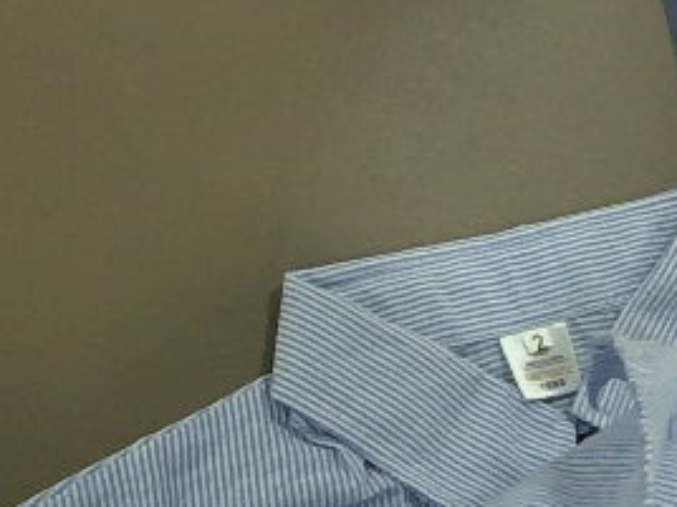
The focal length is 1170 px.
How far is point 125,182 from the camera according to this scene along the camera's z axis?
391mm

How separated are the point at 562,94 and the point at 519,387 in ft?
0.389

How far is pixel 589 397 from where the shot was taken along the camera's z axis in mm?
402

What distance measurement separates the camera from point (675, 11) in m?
0.476

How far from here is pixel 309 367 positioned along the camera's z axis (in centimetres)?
37.7

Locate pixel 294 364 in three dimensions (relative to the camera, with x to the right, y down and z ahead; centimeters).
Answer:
(-1.4, 3.6, 37.7)

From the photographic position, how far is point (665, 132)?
1.493 feet

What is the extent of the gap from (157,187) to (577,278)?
0.491ft

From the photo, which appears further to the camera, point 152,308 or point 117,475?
point 152,308

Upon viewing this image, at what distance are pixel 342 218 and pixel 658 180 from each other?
0.413 ft

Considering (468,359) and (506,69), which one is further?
(506,69)

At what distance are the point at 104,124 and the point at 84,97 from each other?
0.48 inches

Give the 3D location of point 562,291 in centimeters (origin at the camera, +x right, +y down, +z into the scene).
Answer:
(7.8, 1.3, 41.5)

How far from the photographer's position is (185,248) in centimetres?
39.0

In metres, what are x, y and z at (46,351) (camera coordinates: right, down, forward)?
(-0.092, 0.031, 0.366)

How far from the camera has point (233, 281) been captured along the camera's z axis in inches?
15.38

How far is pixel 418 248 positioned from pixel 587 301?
2.46 inches

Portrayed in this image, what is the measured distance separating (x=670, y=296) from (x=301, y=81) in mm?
150

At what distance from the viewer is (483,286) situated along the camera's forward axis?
16.14 inches

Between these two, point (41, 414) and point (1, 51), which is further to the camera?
point (1, 51)

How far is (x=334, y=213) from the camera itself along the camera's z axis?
0.408m

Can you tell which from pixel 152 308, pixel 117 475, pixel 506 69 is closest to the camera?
pixel 117 475

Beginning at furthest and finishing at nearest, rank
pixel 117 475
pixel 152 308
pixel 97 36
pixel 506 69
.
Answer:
pixel 506 69, pixel 97 36, pixel 152 308, pixel 117 475
